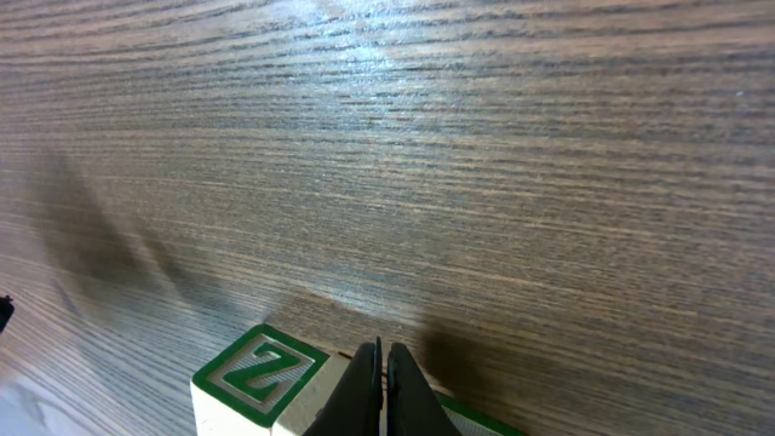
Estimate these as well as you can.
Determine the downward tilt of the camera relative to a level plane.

Approximately 56 degrees

